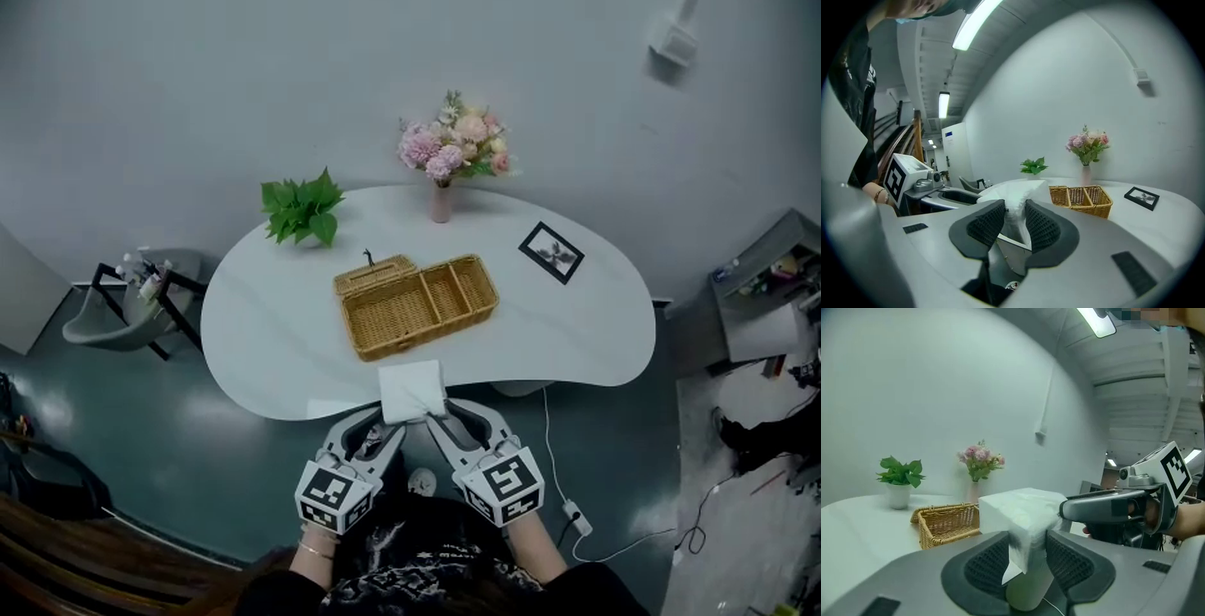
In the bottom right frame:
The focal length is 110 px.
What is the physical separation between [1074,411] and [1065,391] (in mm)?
248

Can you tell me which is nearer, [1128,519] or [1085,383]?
[1128,519]

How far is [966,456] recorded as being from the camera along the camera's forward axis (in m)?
0.513

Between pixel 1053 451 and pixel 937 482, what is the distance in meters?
0.955

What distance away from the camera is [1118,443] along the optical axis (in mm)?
2715

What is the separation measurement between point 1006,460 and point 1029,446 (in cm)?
23.4

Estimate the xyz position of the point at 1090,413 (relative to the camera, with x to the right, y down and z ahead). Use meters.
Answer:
(1.104, -0.754, 1.415)

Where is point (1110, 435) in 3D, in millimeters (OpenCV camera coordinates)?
(2746, -838, 2586)

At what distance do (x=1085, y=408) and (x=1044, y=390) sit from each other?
82.4 centimetres

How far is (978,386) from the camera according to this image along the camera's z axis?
65.5cm

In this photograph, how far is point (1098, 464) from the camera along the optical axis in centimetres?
175.3

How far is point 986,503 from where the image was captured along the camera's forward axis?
0.432 feet

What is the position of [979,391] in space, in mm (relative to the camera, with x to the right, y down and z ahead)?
(-211, -439, 661)

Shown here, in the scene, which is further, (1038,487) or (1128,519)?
(1038,487)

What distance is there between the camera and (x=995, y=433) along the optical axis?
74.2 centimetres

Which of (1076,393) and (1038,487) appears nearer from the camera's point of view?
(1038,487)

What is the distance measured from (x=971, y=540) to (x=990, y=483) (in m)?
0.685

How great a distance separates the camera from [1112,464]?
3439 millimetres

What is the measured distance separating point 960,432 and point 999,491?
1.508ft

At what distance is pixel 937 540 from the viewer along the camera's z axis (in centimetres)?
16.4

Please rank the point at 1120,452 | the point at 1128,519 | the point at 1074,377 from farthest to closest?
the point at 1120,452, the point at 1074,377, the point at 1128,519

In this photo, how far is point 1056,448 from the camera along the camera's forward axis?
3.478 ft

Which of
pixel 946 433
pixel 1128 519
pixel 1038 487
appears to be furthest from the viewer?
pixel 1038 487
